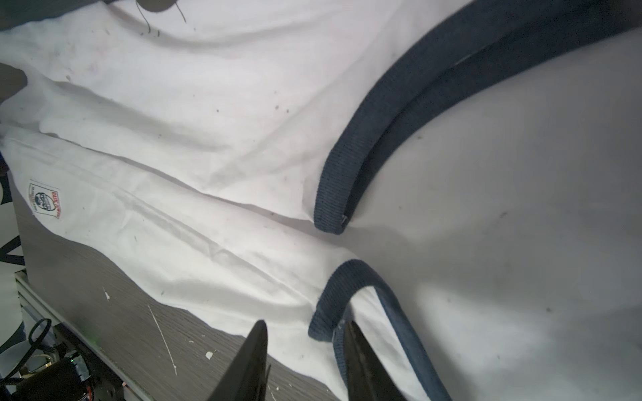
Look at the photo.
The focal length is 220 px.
**Question:** Based on the image, should the gripper go left or right to retreat from the small square face label @ <45, 195>?
**Answer:** right

**Question:** In the picture, would the small square face label @ <45, 195> be moved right or left to get to the white cloth @ <500, 240>?
**Answer:** right

**Question:** Okay, so there's the small square face label @ <45, 195>. Is the white cloth @ <500, 240> closer to the camera than that, or farther?
**Answer:** closer

